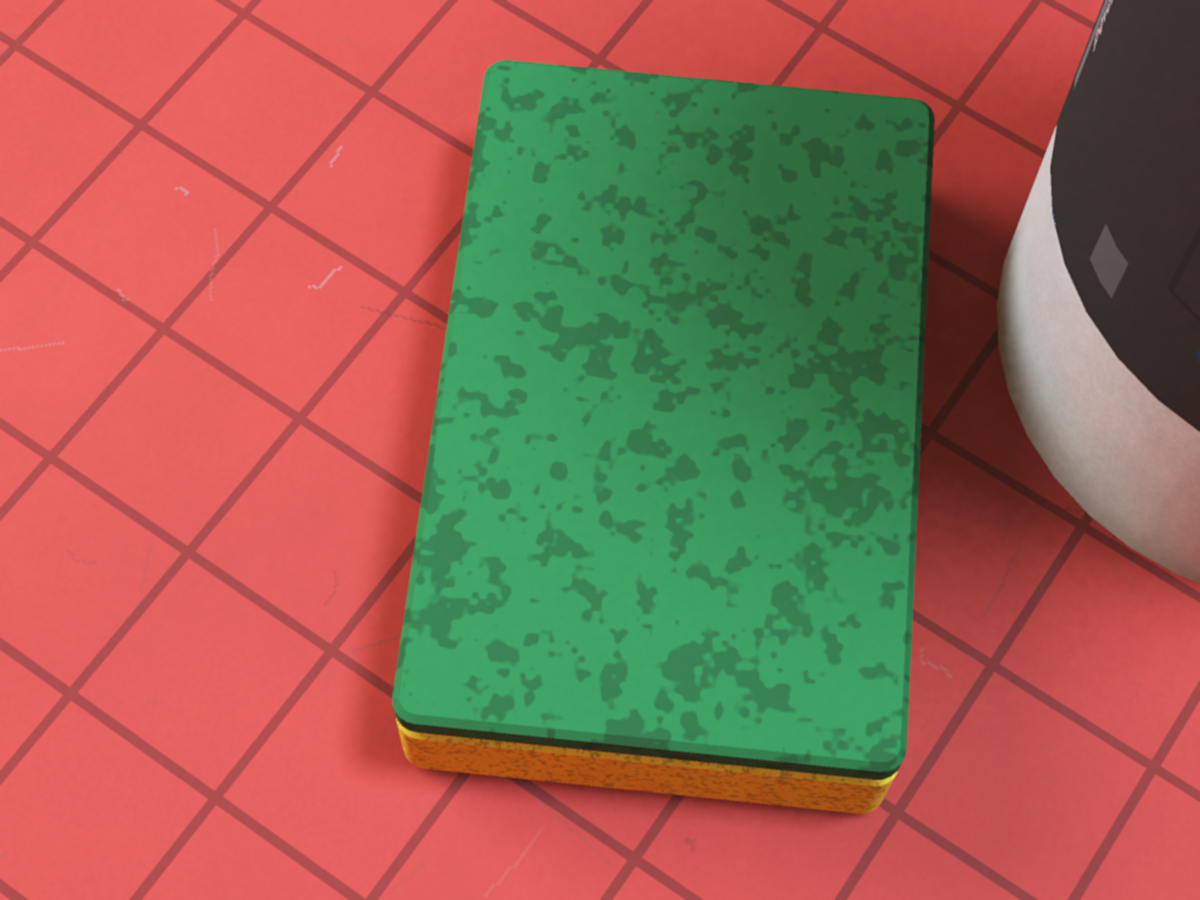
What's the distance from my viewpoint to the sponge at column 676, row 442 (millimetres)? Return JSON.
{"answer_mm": 295}
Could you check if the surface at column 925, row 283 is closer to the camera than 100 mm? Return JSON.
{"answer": false}
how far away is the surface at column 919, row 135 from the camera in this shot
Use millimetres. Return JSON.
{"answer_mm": 316}
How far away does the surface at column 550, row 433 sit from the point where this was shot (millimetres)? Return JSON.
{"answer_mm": 295}
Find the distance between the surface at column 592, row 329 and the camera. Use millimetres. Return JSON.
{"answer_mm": 302}
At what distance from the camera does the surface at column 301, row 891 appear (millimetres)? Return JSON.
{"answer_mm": 293}
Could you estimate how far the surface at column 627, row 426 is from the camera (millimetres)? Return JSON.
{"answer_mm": 296}
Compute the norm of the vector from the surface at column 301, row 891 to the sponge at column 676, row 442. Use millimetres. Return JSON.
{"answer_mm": 80}
